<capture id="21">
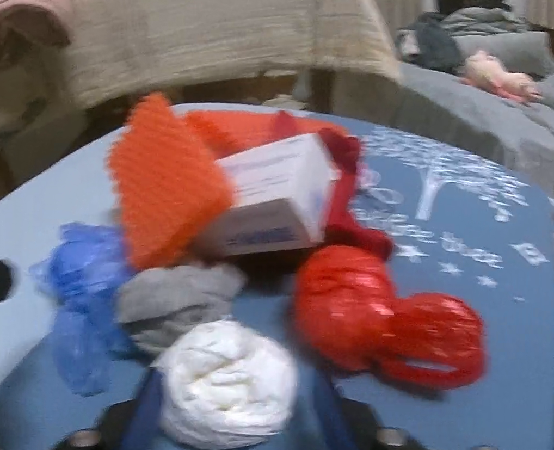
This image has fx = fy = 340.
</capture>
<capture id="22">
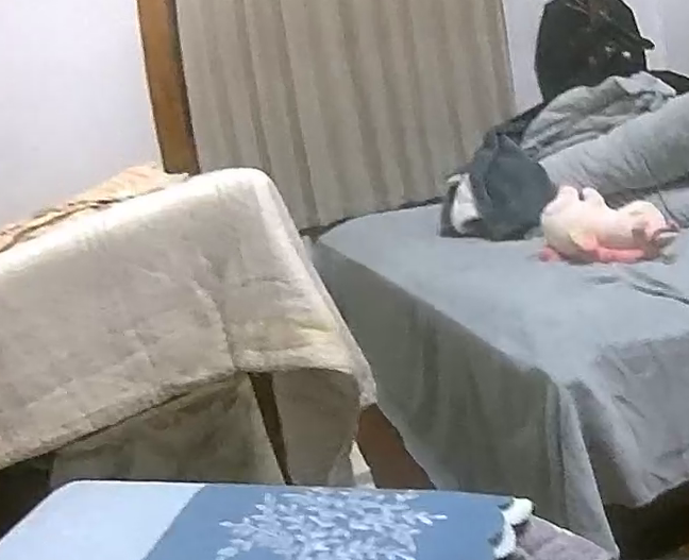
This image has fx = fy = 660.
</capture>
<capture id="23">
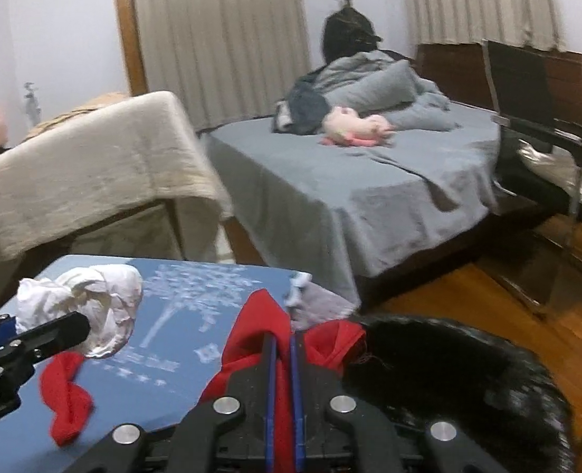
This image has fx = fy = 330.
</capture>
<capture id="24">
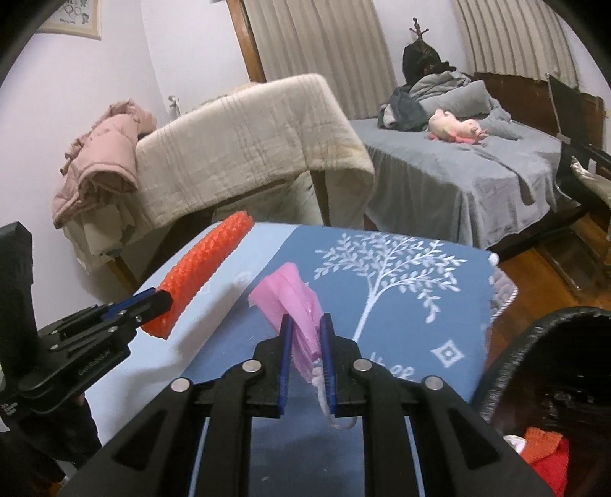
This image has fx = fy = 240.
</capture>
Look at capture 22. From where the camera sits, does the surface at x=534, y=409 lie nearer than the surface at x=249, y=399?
Yes.

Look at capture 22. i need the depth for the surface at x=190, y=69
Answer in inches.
About 104.2 in.

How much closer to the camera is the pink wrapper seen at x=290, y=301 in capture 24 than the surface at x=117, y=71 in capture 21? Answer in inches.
17.3 in.

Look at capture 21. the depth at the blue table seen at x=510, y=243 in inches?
About 8.5 in.

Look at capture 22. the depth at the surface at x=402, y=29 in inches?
About 112.0 in.

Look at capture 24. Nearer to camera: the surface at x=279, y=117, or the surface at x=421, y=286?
The surface at x=421, y=286.

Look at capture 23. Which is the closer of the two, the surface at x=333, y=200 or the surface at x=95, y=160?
The surface at x=95, y=160.

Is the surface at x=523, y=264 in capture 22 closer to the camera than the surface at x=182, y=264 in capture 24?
No.

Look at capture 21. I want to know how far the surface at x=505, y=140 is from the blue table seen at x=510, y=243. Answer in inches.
About 22.9 in.

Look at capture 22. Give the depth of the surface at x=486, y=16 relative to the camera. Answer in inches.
About 115.3 in.

